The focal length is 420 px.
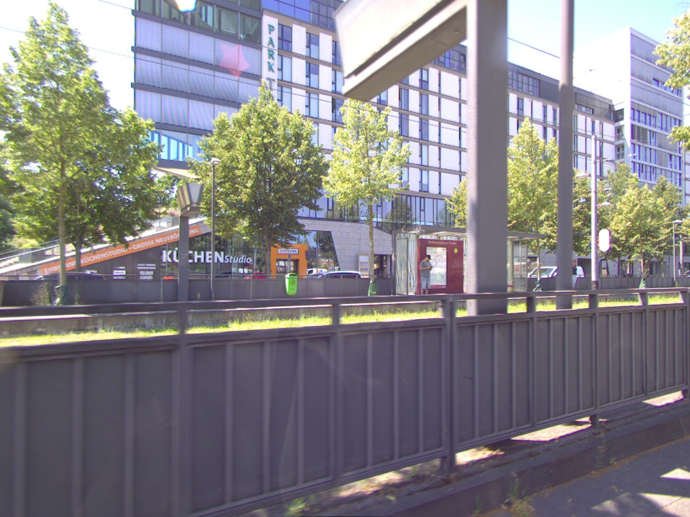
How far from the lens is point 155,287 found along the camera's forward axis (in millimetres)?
13121

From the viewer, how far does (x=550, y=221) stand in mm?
3068

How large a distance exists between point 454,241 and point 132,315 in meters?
13.5

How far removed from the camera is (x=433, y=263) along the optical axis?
57.1 ft

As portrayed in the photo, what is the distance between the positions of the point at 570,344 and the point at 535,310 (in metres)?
0.46

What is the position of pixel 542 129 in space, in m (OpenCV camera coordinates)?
(1.40, -0.87, 3.01)

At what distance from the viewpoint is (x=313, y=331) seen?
9.25 m

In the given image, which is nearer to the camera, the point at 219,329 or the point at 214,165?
the point at 219,329

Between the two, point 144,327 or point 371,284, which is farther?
point 371,284

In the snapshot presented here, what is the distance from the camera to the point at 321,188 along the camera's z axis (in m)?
26.2

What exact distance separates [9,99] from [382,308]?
1217 cm

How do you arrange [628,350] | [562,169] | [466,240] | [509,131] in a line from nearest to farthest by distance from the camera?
[509,131] < [628,350] < [466,240] < [562,169]

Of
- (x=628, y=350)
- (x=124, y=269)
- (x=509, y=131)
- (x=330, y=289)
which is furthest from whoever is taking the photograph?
(x=124, y=269)

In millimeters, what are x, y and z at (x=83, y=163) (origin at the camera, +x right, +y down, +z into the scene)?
(-7401, -2590, 12024)

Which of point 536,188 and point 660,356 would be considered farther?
point 660,356

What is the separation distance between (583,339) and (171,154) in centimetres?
1250

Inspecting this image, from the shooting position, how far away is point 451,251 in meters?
18.9

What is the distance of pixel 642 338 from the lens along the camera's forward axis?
11.4ft

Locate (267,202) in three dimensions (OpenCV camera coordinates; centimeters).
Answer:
(-483, -337, 2640)

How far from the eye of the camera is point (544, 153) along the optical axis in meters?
3.00

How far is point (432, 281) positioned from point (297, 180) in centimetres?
1149

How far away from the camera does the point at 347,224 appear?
44652 millimetres

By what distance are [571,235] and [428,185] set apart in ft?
56.4
